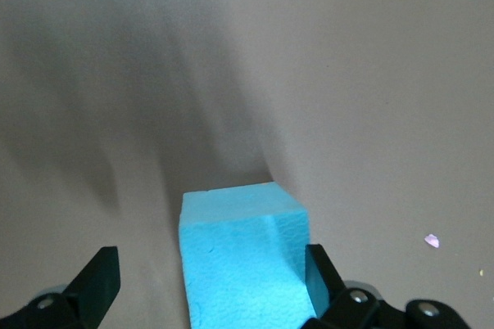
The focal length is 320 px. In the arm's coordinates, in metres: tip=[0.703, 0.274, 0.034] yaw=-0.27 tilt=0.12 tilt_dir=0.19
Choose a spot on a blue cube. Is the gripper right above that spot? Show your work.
Blue cube: at (244, 259)
Spot straight below the gripper: (212, 249)
Error right in the image: about 0.012 m
Error up in the image: about 0.005 m, after correcting for the viewing angle (in raw pixels, the point is below the landing spot)
Image right, in the arm's axes = (cos(yaw), sin(yaw)) = (cos(-0.27), sin(-0.27)) = (0.964, -0.267)
Image up, in the arm's axes = (-sin(yaw), cos(yaw)) = (0.267, 0.964)
Move = error right * image right + error up * image up = 0.012 * (0.964, -0.267) + 0.005 * (0.267, 0.964) = (0.013, 0.002) m
New position = tip + move = (0.703, 0.274) + (0.013, 0.002) = (0.716, 0.276) m
Distance to move = sqrt(0.013^2 + 0.002^2) = 0.013 m
Lined up (within 0.02 m)? 0.013 < 0.02, so yes
